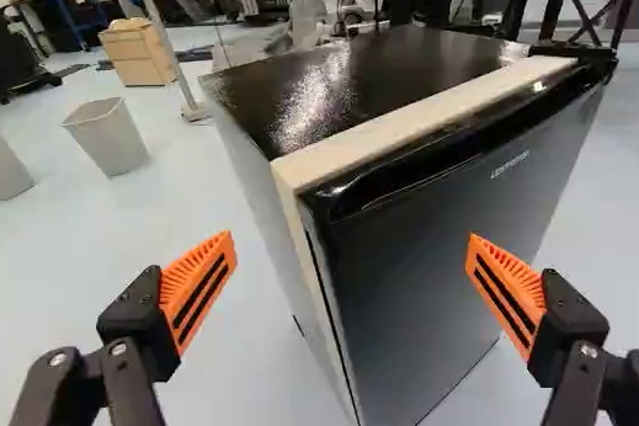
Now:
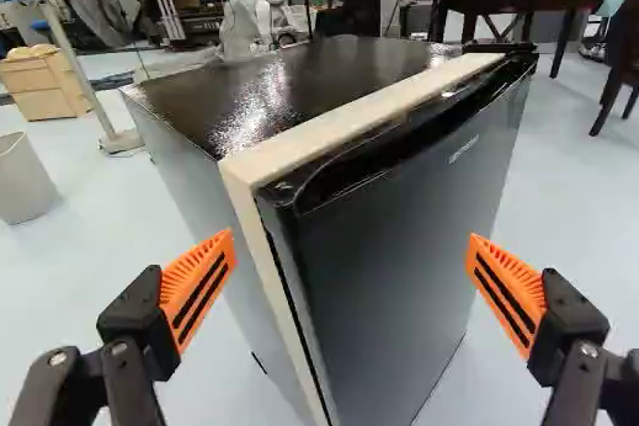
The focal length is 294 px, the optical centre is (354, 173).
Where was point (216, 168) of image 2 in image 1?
[268, 167]
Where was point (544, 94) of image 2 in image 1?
[637, 89]
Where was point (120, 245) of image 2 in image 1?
[192, 204]
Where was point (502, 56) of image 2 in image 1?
[574, 61]
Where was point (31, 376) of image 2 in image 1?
on the gripper
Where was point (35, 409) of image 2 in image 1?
on the gripper
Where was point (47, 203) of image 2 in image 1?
[137, 161]
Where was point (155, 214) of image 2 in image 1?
[222, 180]
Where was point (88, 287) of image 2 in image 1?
[164, 236]
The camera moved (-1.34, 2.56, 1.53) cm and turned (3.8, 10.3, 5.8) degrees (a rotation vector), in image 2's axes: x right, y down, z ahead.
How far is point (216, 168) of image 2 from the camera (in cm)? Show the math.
Same point in image 1: (268, 167)
Lens distortion: small
Corrected for the turn = (268, 167) rotated by (-3.8, -10.3, -5.8) degrees = (207, 199)
Shift in y = 199 - 168 = 31 px
Pixels from centre = 199 - 173 = 26 px
Depth = (focal length × move down - pixels from centre × move ahead) / shift = (294 × 2.56 - 26 × 1.53) / 31 = (752.64 - 39.78) / 31 = 712.86 / 31 = 23.0 cm
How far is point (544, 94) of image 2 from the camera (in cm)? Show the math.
Same point in image 1: (637, 89)
Lens distortion: small
Corrected for the turn = (637, 89) rotated by (-3.8, -10.3, -5.8) degrees = (539, 98)
Shift in x = 539 - 544 = -5 px, too small to triangulate
Depth by eye ≈ 248.4 cm
